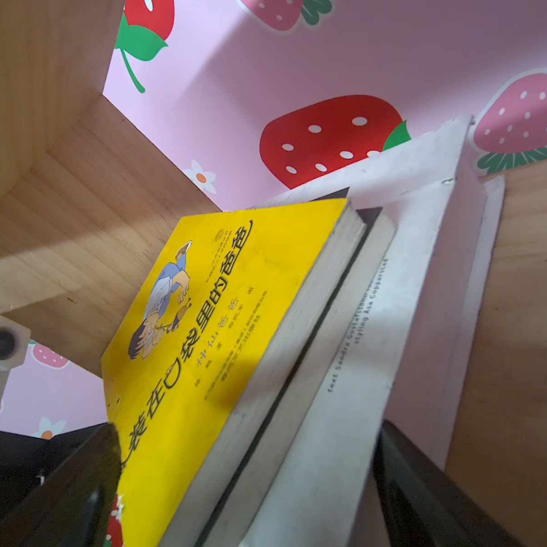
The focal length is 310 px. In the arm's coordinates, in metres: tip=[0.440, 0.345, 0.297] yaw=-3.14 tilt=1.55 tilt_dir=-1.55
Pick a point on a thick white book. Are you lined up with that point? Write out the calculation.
Thick white book: at (405, 284)
Going straight down, the gripper lands at: (279, 467)
Error right in the image ≈ 0.064 m
Error up in the image ≈ 0.034 m
Image right, in the arm's axes = (cos(yaw), sin(yaw)) = (cos(-3.14), sin(-3.14)) = (-1.000, -0.002)
Image up, in the arm's axes = (-sin(yaw), cos(yaw)) = (0.002, -1.000)
Move = error right × image right + error up × image up = 0.064 × (-1.000, -0.002) + 0.034 × (0.002, -1.000) = (-0.064, -0.034) m
New position = tip + move = (0.440, 0.345) + (-0.064, -0.034) = (0.376, 0.311) m
Distance to move = √((-0.064)² + (-0.034)²) = 0.072 m
Lined up (within 0.02 m)? 0.072 ≥ 0.02, so no
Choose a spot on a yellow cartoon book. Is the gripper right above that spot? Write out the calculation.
Yellow cartoon book: at (215, 332)
Going straight down, the gripper lands at: (279, 467)
Error right in the image ≈ -0.013 m
Error up in the image ≈ 0.055 m
Image right, in the arm's axes = (cos(yaw), sin(yaw)) = (cos(-3.14), sin(-3.14)) = (-1.000, -0.002)
Image up, in the arm's axes = (-sin(yaw), cos(yaw)) = (0.002, -1.000)
Move = error right × image right + error up × image up = -0.013 × (-1.000, -0.002) + 0.055 × (0.002, -1.000) = (0.013, -0.055) m
New position = tip + move = (0.440, 0.345) + (0.013, -0.055) = (0.453, 0.290) m
Distance to move = √(0.013² + (-0.055)²) = 0.057 m
Lined up (within 0.02 m)? 0.057 ≥ 0.02, so no
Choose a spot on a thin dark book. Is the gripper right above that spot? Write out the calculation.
Thin dark book: at (367, 218)
Going straight down, the gripper lands at: (279, 467)
Error right in the image ≈ 0.069 m
Error up in the image ≈ 0.065 m
Image right, in the arm's axes = (cos(yaw), sin(yaw)) = (cos(-3.14), sin(-3.14)) = (-1.000, -0.002)
Image up, in the arm's axes = (-sin(yaw), cos(yaw)) = (0.002, -1.000)
Move = error right × image right + error up × image up = 0.069 × (-1.000, -0.002) + 0.065 × (0.002, -1.000) = (-0.069, -0.065) m
New position = tip + move = (0.440, 0.345) + (-0.069, -0.065) = (0.371, 0.280) m
Distance to move = √((-0.069)² + (-0.065)²) = 0.095 m
Lined up (within 0.02 m)? 0.095 ≥ 0.02, so no
